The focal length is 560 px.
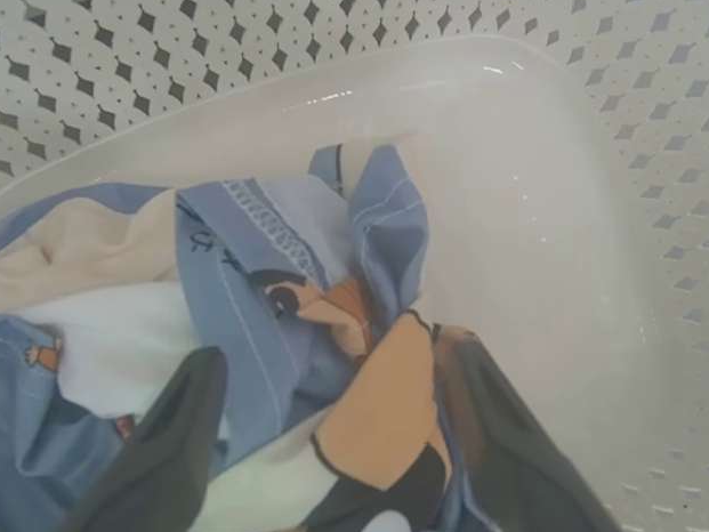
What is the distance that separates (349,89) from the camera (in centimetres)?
20.3

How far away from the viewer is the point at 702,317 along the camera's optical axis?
7.45 inches

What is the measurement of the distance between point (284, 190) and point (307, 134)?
0.203ft

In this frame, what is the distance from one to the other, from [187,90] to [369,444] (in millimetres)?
131

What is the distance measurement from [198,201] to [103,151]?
75 millimetres

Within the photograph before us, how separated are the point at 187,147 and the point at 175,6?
0.049m

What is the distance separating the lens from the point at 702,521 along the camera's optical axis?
158mm

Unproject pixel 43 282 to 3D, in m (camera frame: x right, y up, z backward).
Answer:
(-0.086, -0.005, -0.154)

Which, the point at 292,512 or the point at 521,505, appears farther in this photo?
the point at 292,512

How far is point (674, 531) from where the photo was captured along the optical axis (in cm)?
16.1

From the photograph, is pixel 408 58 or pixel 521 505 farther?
pixel 408 58

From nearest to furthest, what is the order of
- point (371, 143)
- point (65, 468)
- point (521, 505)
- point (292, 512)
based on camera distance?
point (521, 505) < point (292, 512) < point (65, 468) < point (371, 143)

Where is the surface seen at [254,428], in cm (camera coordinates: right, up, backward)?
(-2.0, -3.3, -11.0)

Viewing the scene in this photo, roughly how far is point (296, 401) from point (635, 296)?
145 millimetres

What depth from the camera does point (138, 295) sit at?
0.134m

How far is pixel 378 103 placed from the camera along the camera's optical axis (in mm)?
205

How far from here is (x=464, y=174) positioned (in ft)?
0.669

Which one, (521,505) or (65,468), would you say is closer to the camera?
(521,505)

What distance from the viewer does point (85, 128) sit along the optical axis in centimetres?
17.9

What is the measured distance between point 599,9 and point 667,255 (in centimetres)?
8.6

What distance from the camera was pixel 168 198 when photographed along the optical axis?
0.160 metres

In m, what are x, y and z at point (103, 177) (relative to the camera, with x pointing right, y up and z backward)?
(-0.084, 0.029, -0.188)

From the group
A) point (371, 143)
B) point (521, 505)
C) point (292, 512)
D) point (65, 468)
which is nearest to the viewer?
point (521, 505)
